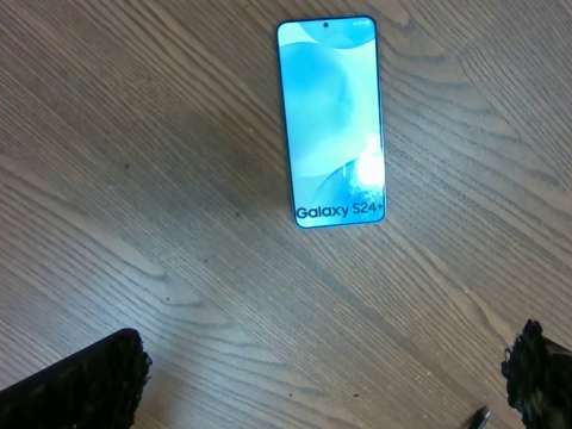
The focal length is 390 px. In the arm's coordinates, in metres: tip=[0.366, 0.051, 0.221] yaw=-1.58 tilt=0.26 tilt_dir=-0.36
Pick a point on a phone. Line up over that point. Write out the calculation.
Phone: pixel (327, 47)
Where the gripper would land: (308, 198)
Error right in the image ≈ 0.014 m
Error up in the image ≈ 0.113 m
Image right, in the arm's axes = (cos(yaw), sin(yaw)) = (cos(-1.58), sin(-1.58)) = (-0.009, -1.000)
Image up, in the arm's axes = (-sin(yaw), cos(yaw)) = (1.000, -0.009)
Move = error right × image right + error up × image up = 0.014 × (-0.009, -1.000) + 0.113 × (1.000, -0.009) = (0.113, -0.015) m
New position = tip + move = (0.366, 0.051) + (0.113, -0.015) = (0.479, 0.036) m
Length of the move = √(0.113² + (-0.015)²) = 0.114 m
Lined up before moving (within 0.02 m)? 0.114 ≥ 0.02, so no
